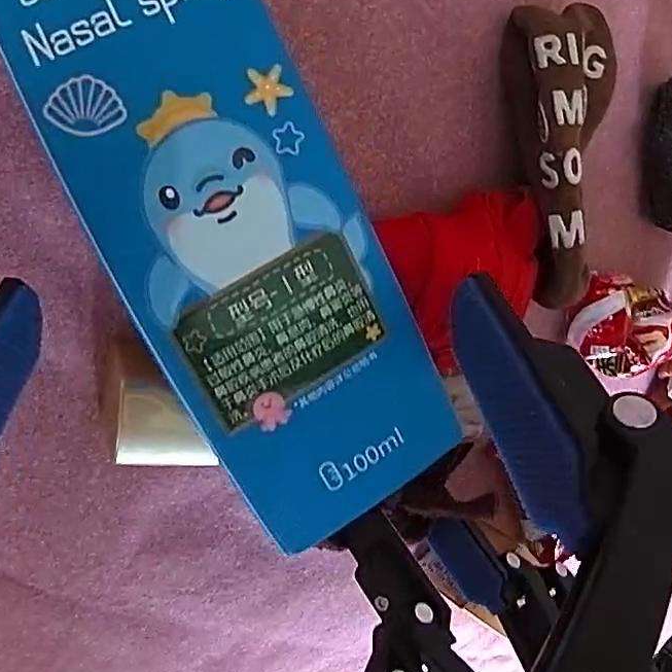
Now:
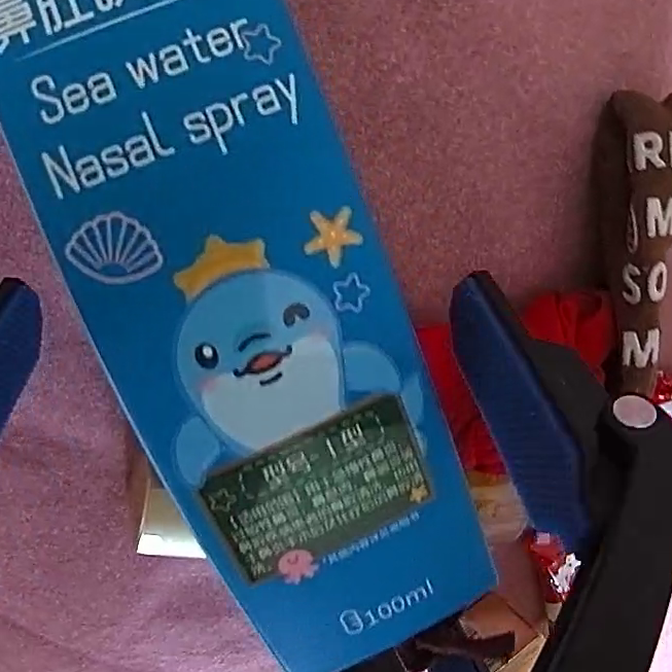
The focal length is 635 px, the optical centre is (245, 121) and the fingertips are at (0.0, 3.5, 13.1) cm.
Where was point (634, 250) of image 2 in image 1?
[546, 139]
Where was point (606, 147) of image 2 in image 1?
[511, 55]
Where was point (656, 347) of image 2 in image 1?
[581, 228]
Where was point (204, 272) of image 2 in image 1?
[162, 122]
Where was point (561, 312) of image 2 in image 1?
[488, 206]
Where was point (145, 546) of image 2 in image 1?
[123, 460]
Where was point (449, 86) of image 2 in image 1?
[361, 5]
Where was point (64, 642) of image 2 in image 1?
[54, 590]
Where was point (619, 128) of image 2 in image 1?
[520, 36]
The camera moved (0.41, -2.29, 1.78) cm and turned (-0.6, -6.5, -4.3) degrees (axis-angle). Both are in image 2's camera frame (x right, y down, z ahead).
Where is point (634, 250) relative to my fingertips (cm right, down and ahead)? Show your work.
Match in image 1: (546, 139)
Lens distortion: too large to triangulate
Estimated depth ≈ 14.5 cm
Right of the camera ≈ 10.5 cm
Down from the camera ≈ 3.5 cm
From the fingertips = (right, down, depth) - fingertips = (10.5, 3.5, 14.5) - (0.0, 3.5, 13.1) = (10.5, 0.0, 1.4) cm
If I closed now, would that point be between the fingertips? no
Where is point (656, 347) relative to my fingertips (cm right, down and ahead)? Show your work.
Match in image 1: (581, 228)
Lens distortion: too large to triangulate
Estimated depth ≈ 14.1 cm
Right of the camera ≈ 11.4 cm
Down from the camera ≈ 6.3 cm
From the fingertips = (right, down, depth) - fingertips = (11.4, 6.3, 14.1) - (0.0, 3.5, 13.1) = (11.4, 2.8, 1.0) cm
If I closed now, would that point be between the fingertips? no
